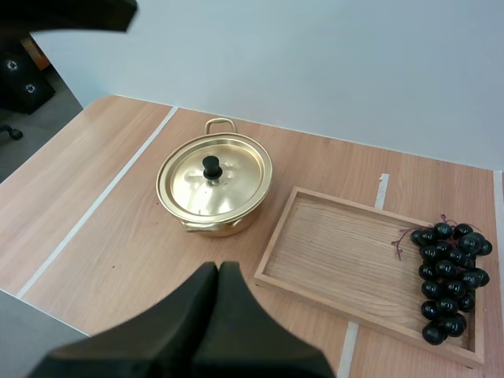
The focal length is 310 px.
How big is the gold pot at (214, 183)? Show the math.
Physical span ≈ 16.4 cm
Edge pixels: (184, 144), (253, 219)
Span in the image = √((253 - 184)² + (219 - 144)²) = 102 px
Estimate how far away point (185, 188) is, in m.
0.43
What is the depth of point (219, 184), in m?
0.43
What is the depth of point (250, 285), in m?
0.41
